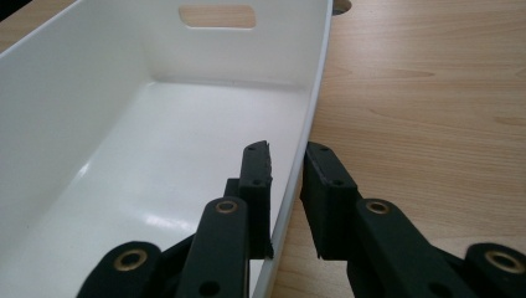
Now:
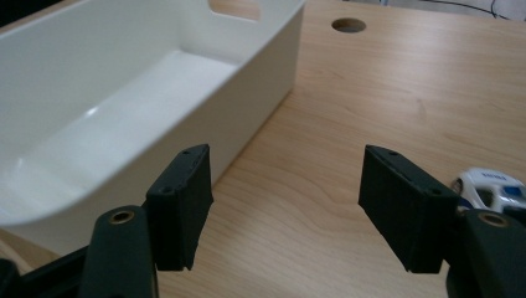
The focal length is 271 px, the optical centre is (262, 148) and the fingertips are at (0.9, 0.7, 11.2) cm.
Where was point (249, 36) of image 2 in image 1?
[245, 49]
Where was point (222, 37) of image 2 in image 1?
[207, 56]
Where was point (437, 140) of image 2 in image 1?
[491, 129]
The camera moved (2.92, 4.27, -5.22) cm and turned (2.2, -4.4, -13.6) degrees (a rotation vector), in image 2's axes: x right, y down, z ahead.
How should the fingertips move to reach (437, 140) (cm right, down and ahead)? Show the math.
In image 1: (491, 129)
Lens distortion: small
Without the rotation = (491, 129) rotated by (-2.2, 4.4, 13.6) degrees = (526, 199)
Disparity in x = 526 - 437 = 89 px
Pixels from centre = 526 - 262 = 264 px
Depth = (focal length * move right - pixels from centre * move ahead) / disparity = (271 * 2.92 - 264 * (-5.22)) / 89 = (791.32 - (-1378.08)) / 89 = 2169.4 / 89 = 24.4 cm
Right of the camera = (x - centre x) * depth / focal length = (437 - 262) * 24.4 / 271 = 15.8 cm
Down from the camera = (y - centre y) * depth / focal length = (140 - 148) * 24.4 / 271 = -0.7 cm
Offset = (right, down, depth) - fingertips = (15.8, -0.7, 24.4) - (0.9, 0.7, 11.2) = (14.9, -1.4, 13.2) cm
Between the fingers? no
